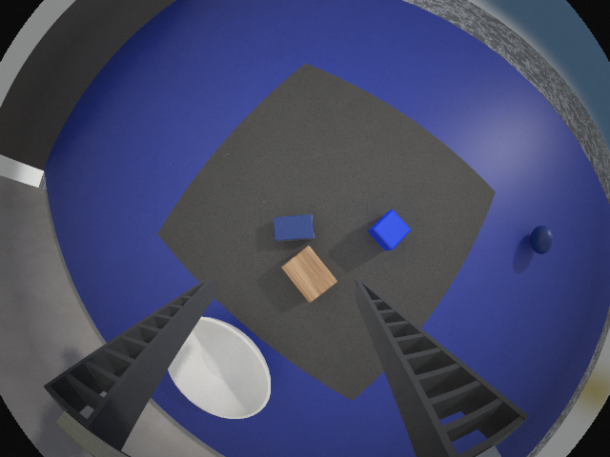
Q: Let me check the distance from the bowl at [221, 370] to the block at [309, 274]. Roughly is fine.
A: 164 millimeters
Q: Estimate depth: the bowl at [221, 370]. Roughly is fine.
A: 205 millimeters
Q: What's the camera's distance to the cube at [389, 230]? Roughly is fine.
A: 186 millimeters
